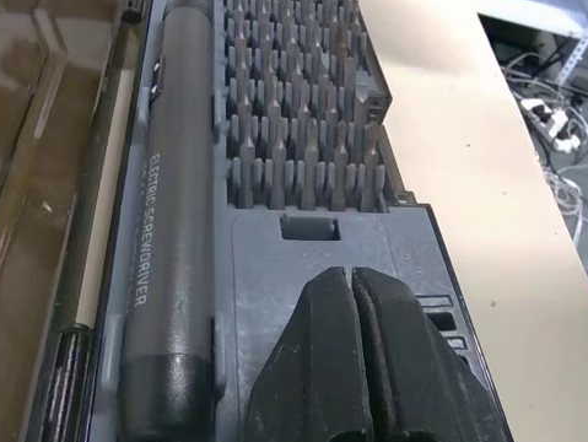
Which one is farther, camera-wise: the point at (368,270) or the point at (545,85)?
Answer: The point at (545,85), it's more distant.
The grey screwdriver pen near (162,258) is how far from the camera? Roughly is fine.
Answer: The depth is 10 centimetres.
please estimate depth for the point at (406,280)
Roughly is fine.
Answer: Roughly 11 centimetres from the viewpoint.
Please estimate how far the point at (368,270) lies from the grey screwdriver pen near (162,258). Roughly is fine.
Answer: They're about 4 centimetres apart.
